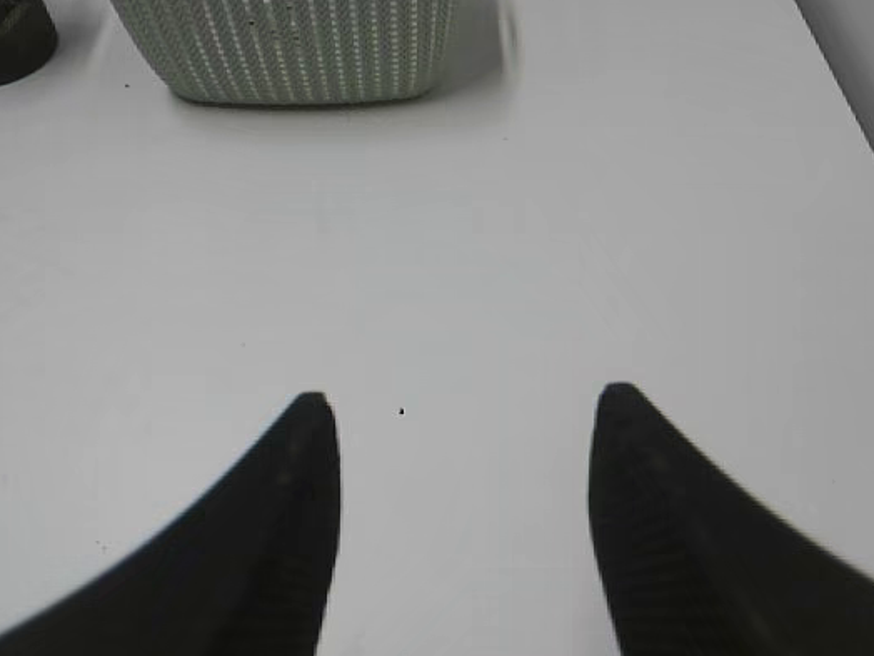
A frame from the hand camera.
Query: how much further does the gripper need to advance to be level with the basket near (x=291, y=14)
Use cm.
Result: 35.6
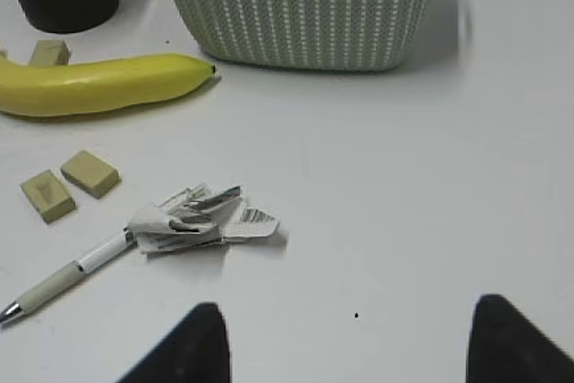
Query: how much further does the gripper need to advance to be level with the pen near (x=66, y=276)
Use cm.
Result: 24.1
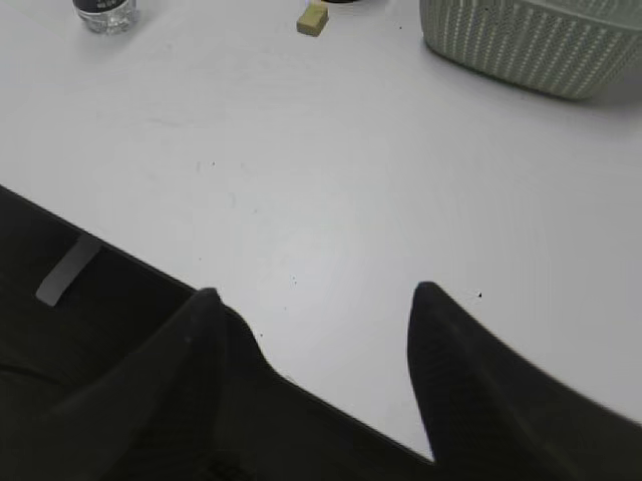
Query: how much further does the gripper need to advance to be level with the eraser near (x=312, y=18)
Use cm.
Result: 43.2
